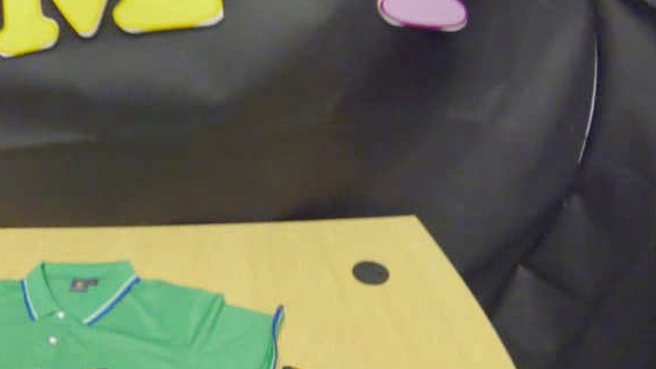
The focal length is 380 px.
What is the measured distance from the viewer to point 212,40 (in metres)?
0.45

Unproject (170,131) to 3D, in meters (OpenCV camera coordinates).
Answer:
(-0.223, -0.092, 0.493)

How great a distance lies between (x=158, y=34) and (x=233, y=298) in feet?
1.37

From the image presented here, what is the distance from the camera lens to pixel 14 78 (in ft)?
1.22

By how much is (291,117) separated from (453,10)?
13.31 inches

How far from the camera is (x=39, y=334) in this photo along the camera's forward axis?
305 mm

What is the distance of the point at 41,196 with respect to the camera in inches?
18.82

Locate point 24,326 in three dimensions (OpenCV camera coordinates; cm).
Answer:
(-36.2, 20.3, 30.7)

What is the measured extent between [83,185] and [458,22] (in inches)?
26.84

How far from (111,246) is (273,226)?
276mm

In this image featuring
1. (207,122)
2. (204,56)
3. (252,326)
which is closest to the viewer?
(252,326)

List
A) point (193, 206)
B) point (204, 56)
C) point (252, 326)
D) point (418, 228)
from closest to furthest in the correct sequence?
point (252, 326)
point (204, 56)
point (193, 206)
point (418, 228)

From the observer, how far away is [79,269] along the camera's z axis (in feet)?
1.41

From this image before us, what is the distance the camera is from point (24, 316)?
320 mm

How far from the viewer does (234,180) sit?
0.57 metres

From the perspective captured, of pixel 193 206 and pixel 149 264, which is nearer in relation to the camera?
pixel 149 264

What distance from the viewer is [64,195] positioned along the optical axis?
49.1cm

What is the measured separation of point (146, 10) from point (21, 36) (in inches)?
7.68

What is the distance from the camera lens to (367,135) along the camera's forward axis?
581 mm

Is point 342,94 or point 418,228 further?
point 418,228

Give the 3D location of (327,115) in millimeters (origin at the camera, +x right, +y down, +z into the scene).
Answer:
(4, -116, 546)

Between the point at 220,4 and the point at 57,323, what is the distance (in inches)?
20.68
